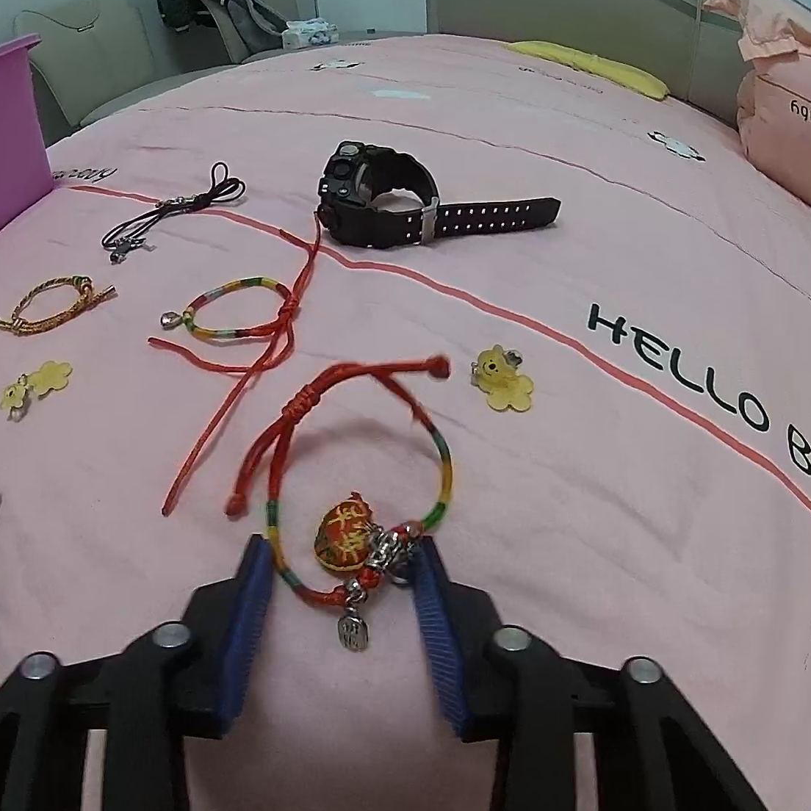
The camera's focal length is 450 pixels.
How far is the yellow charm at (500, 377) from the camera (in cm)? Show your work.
Physical size ≈ 2.3 cm
Endpoints: (487, 350), (517, 411)
Apparent size = √((517 - 487)² + (411 - 350)²) = 68 px
Depth = focal length × physical size / apparent size = 450 × 2.3 / 68 = 15.2 cm
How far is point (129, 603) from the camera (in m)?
0.110
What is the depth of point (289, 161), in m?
0.290
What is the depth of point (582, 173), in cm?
27.7
